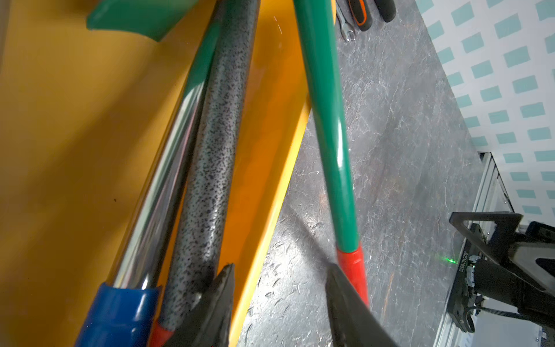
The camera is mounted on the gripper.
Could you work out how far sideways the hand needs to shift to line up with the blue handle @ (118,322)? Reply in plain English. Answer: The sideways correction needed to align the end effector with the blue handle @ (118,322) is 0.06 metres to the left.
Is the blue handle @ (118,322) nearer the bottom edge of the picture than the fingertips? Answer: Yes.
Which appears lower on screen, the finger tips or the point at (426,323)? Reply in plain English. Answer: The point at (426,323) is lower in the camera image.
